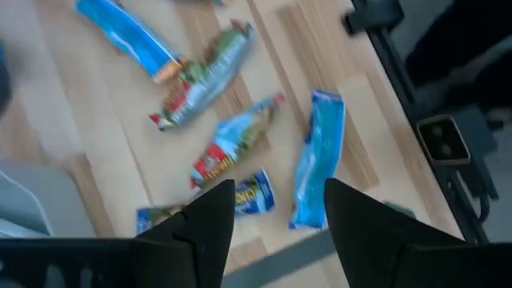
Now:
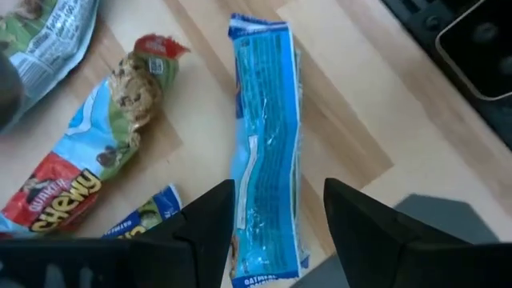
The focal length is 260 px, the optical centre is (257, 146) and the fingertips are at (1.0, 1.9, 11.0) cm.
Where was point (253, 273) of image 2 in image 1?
[300, 221]
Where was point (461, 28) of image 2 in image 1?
[428, 126]
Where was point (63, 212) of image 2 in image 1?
[215, 174]
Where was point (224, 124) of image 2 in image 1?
[294, 142]
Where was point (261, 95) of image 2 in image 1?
[322, 136]
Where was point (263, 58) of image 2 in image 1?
[327, 118]
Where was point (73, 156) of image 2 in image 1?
[222, 146]
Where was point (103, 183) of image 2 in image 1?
[234, 163]
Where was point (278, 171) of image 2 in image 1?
[325, 176]
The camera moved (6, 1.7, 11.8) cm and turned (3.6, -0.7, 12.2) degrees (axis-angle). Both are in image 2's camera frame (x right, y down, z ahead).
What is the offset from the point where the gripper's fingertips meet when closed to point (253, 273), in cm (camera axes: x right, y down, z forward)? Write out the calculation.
In image 1: (300, 221)
Lens distortion: small
Without the rotation = (300, 221) rotated by (-3.6, 0.7, -12.2) degrees = (321, 228)
Disparity in x = 321 - 253 = 68 px
Pixels from centre = 321 - 257 = 64 px
Depth = (focal length * move right - pixels from centre * move ahead) / disparity = (260 * 6 - 64 * 11.8) / 68 = (1560 - 755.2) / 68 = 804.8 / 68 = 11.8 cm
Right of the camera = (x - centre x) * depth / focal length = (253 - 257) * 11.8 / 260 = -0.2 cm
Down from the camera = (y - centre y) * depth / focal length = (273 - 146) * 11.8 / 260 = 5.8 cm
Offset = (right, down, depth) - fingertips = (-0.2, 5.8, 11.8) - (1.0, 1.9, 11.0) = (-1.2, 3.9, 0.8) cm
Between the fingers? no
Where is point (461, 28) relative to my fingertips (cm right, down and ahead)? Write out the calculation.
In image 1: (428, 126)
Lens distortion: small
Without the rotation = (428, 126) rotated by (-3.6, 0.7, -12.2) degrees = (425, 106)
Disparity in y = 106 - 28 = 78 px
Pixels from centre = 106 - 146 = -40 px
Depth = (focal length * move down - pixels from centre * move ahead) / disparity = (260 * 1.7 - (-40) * 11.8) / 78 = (442 - (-472)) / 78 = 914 / 78 = 11.7 cm
Right of the camera: about 9.3 cm
Down from the camera: about -5.4 cm
Offset = (right, down, depth) - fingertips = (9.3, -5.4, 11.7) - (1.0, 1.9, 11.0) = (8.3, -7.3, 0.7) cm
Between the fingers? no
